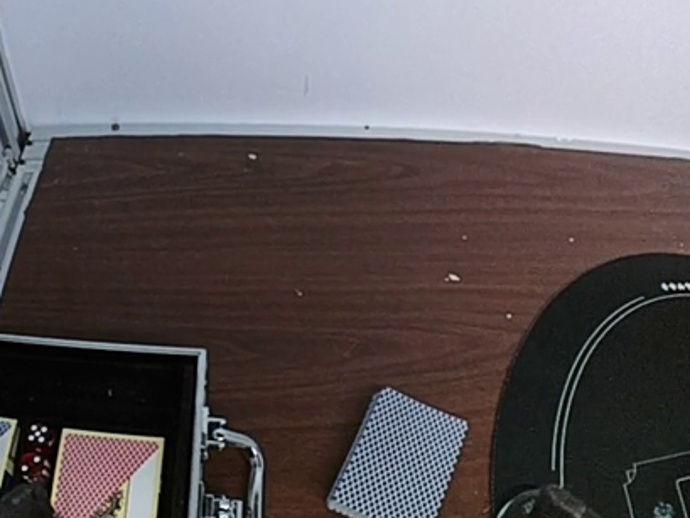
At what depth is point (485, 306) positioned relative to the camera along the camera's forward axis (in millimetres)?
446

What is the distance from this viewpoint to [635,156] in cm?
62.0

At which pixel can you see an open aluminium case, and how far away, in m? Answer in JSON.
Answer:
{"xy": [181, 393], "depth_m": 0.335}

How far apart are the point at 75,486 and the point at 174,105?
0.387 m

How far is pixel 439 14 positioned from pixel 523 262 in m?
0.241

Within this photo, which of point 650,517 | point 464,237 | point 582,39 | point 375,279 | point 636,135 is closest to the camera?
point 650,517

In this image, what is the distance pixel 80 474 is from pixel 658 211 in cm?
59.2

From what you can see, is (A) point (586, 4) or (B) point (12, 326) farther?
(A) point (586, 4)

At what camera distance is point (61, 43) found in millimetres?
464

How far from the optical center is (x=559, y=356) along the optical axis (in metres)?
0.421

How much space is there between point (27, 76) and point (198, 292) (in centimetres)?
30.0

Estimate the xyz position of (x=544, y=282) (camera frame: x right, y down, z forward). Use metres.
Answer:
(0.172, 0.021, 0.470)

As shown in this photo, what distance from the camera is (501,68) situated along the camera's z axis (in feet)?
1.799

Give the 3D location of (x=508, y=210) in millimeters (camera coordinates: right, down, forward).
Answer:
(155, -45, 521)

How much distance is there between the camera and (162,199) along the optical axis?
0.469m

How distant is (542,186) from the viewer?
0.552m

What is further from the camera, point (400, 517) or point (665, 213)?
point (665, 213)

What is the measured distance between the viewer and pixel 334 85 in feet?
1.793
